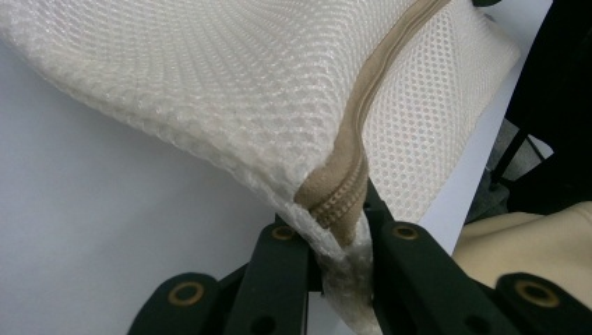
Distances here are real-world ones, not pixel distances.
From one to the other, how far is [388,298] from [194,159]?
7.8 centimetres

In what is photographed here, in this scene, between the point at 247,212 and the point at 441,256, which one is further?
the point at 247,212

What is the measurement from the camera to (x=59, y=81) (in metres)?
0.080

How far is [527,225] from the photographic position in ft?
0.720

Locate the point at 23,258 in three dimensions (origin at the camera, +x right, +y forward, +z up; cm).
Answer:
(-7.3, 8.1, -2.5)

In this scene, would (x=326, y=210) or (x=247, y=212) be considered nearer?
(x=326, y=210)

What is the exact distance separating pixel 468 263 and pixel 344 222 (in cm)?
17.7

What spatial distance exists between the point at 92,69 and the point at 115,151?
30mm

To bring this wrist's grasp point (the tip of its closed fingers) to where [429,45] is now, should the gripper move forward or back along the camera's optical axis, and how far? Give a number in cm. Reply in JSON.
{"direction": "forward", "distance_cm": 4.7}

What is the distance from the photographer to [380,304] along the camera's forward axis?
0.235ft

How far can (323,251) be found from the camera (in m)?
0.071

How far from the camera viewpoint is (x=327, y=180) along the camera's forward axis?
0.072 metres

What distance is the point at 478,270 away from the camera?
19.8 centimetres

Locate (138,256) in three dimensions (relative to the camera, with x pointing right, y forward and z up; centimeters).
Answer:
(-4.8, 9.2, -2.7)

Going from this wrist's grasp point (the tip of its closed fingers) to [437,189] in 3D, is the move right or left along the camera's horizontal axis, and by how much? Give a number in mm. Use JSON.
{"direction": "right", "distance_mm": 50}

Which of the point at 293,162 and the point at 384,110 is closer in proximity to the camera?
the point at 293,162

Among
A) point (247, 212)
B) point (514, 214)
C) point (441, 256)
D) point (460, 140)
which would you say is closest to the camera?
point (441, 256)

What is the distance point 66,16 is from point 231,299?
95 millimetres

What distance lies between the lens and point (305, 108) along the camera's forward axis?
0.077 metres

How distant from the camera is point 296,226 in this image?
71 mm

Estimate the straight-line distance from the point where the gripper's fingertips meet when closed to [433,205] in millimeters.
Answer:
65

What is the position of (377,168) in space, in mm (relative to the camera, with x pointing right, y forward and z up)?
(30, 113, 0)

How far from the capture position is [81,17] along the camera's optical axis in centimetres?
9.2

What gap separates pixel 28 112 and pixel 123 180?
0.037 m

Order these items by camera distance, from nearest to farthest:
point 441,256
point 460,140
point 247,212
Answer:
point 441,256 < point 247,212 < point 460,140

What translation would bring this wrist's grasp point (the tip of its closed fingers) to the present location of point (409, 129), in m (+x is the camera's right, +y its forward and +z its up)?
(0.039, 0.016, 0.024)

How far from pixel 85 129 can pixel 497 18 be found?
34.6 cm
